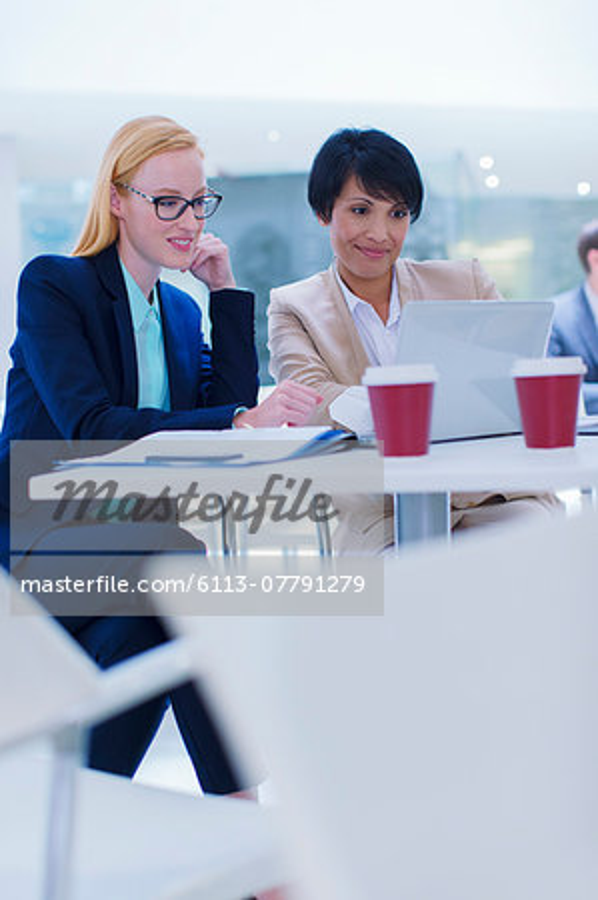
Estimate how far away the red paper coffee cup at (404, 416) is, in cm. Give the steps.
Edges: (399, 365), (399, 458)
Real size ≈ 10.7 cm
Size in the image = 458 - 365 = 93 px
Focal length ≈ 2670 px
Depth = focal length × real size / size in the image = 2670 × 10.7 / 93 = 307.2 cm
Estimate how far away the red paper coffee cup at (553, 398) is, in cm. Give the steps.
Edges: (548, 358), (548, 449)
Real size ≈ 10.8 cm
Size in the image = 449 - 358 = 91 px
Depth = focal length × real size / size in the image = 2670 × 10.8 / 91 = 316.9 cm
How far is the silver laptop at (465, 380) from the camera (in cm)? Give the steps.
Edges: (396, 353), (546, 353)
Real size ≈ 18.3 cm
Size in the image = 546 - 396 = 150 px
Depth = focal length × real size / size in the image = 2670 × 18.3 / 150 = 325.7 cm
